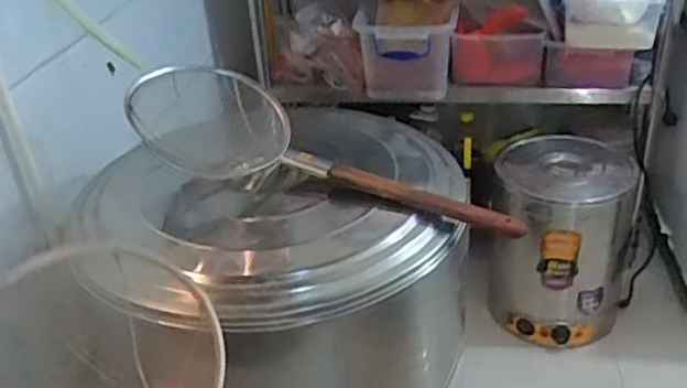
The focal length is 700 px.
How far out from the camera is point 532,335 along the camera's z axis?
6.022ft

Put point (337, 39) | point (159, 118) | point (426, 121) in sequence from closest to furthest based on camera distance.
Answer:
1. point (159, 118)
2. point (337, 39)
3. point (426, 121)

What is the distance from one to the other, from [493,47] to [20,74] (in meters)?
1.189

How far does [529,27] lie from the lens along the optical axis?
1783 millimetres

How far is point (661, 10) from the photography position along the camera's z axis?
1.641 m

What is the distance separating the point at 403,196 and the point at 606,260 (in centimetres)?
92.2

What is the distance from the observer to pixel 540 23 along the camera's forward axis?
1762 mm

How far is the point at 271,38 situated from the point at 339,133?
766mm

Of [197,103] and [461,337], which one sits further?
[461,337]

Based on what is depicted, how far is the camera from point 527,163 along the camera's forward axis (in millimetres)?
1826

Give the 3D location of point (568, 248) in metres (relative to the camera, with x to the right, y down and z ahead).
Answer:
(0.543, 0.131, 1.694)

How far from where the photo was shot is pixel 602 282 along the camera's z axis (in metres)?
1.722

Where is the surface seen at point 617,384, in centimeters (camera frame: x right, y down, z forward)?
(67.2, 46.6, 172.7)

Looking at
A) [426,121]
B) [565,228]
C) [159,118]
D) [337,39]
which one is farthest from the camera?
[426,121]

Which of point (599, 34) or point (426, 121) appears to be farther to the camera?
point (426, 121)

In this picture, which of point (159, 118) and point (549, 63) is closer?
point (159, 118)

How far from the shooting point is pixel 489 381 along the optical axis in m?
1.685

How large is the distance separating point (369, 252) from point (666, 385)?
1.145 metres

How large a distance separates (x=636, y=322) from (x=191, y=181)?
1.361 metres

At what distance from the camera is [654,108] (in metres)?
1.825

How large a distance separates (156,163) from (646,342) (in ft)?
4.593

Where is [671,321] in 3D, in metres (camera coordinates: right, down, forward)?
(0.866, 0.336, 1.859)

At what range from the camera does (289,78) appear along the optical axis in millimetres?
1979
